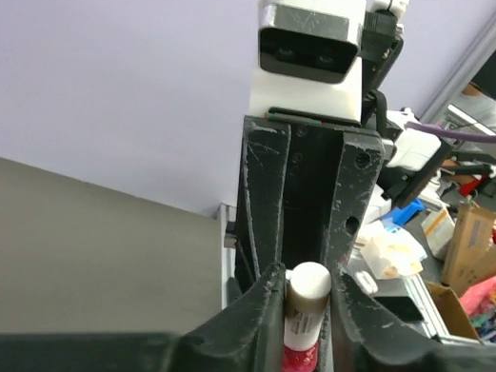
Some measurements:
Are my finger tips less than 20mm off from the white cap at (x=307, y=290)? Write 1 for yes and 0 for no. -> 0
